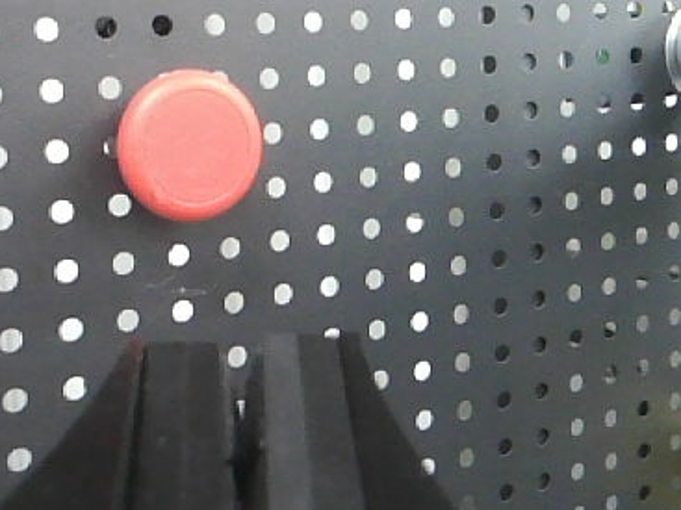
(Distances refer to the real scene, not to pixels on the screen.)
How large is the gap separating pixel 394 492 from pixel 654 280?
0.970 ft

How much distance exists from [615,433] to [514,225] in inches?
3.66

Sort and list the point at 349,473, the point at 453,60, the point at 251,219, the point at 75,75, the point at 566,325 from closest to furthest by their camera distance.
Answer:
the point at 349,473, the point at 75,75, the point at 251,219, the point at 453,60, the point at 566,325

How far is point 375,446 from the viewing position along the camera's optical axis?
9.3 cm

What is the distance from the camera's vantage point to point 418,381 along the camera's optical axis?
310mm

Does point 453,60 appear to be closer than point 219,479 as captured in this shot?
No

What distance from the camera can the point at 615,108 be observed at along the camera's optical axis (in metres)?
0.34

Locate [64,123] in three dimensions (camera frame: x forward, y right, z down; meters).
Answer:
(0.237, -0.074, -0.035)

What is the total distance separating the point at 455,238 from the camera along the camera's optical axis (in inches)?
12.16

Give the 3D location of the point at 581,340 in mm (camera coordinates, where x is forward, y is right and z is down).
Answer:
(344, 85, 30)

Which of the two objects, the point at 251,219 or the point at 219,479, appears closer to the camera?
the point at 219,479

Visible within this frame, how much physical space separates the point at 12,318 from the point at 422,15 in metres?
0.15

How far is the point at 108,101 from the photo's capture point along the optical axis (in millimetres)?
242

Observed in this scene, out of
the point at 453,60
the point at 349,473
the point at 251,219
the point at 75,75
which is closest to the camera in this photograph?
the point at 349,473

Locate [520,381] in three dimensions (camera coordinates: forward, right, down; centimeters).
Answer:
(33.2, 6.1, 4.3)

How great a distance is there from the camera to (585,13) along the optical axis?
0.32 meters

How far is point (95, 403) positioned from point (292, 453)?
2.3cm

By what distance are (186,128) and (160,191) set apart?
18 millimetres

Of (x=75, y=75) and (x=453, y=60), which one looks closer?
(x=75, y=75)

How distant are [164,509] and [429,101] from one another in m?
0.23

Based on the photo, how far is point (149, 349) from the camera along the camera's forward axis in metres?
0.11

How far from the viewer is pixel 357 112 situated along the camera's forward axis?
0.28m

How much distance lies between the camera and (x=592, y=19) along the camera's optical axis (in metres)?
0.33
